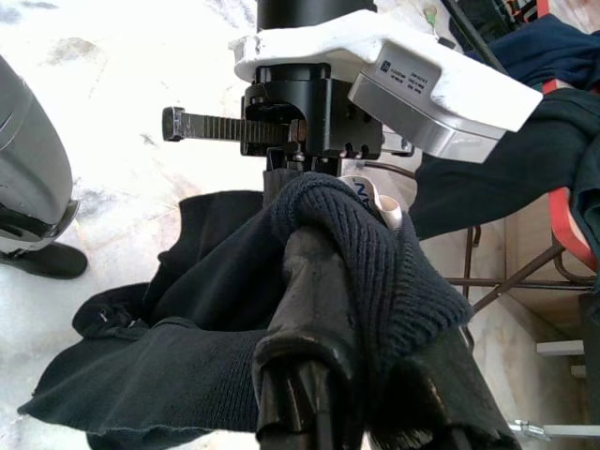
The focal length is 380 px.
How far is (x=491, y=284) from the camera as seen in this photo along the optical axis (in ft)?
2.96

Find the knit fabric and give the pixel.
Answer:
(187, 376)

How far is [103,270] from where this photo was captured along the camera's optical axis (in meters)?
0.80

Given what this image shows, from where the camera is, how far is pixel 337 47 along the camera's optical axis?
128 mm

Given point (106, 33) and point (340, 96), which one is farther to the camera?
point (106, 33)

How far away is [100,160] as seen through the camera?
34.18 inches

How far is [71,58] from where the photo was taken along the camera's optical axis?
90.2 centimetres

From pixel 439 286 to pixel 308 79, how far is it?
107mm

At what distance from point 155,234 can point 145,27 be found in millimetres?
585

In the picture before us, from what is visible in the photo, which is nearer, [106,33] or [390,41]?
[390,41]

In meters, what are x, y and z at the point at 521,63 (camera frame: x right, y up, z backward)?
(0.355, 0.253, -0.611)

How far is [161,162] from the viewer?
3.059 feet

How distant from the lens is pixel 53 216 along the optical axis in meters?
0.40

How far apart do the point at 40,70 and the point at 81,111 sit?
12.0 cm

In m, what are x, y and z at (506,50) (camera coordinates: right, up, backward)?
(0.332, 0.275, -0.613)

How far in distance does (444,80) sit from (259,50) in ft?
0.24

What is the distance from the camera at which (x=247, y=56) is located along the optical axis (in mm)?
149

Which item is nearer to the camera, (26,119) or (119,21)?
(26,119)
